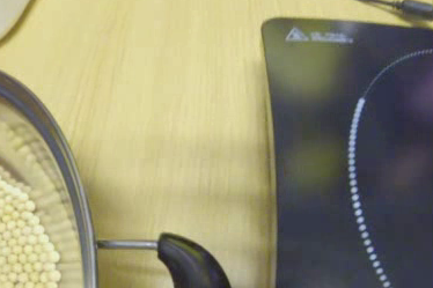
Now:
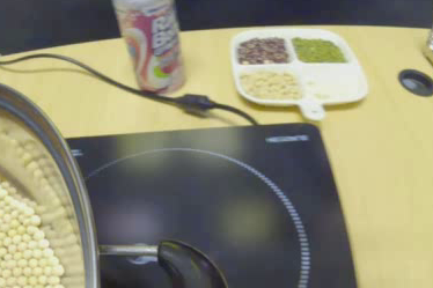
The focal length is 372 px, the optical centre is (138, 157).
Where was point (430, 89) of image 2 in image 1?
out of view
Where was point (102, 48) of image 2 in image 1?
out of view
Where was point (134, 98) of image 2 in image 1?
[335, 0]
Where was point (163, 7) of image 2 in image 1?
out of view
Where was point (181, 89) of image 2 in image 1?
out of view
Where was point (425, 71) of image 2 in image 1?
out of view
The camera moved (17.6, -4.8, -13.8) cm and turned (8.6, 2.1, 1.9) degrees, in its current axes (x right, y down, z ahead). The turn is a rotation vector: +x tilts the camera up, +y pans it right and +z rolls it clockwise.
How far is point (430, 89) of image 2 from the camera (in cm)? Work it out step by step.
In image 1: out of view, so can't triangulate
Depth by eye ≈ 34.0 cm
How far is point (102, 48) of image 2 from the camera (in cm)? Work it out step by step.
In image 1: out of view, so can't triangulate
Depth by eye ≈ 55.5 cm
